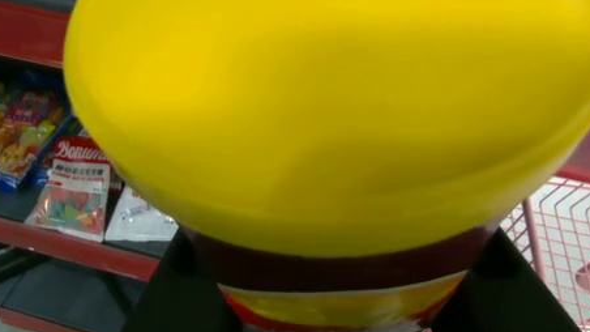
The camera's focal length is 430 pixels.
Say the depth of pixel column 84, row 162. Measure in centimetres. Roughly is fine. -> 68cm
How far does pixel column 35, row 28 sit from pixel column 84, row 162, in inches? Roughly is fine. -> 16in
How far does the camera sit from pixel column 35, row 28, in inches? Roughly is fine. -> 12in
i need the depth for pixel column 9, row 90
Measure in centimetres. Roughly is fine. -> 78cm
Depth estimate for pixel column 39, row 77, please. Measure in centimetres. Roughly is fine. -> 81cm
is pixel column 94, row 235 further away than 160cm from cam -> No
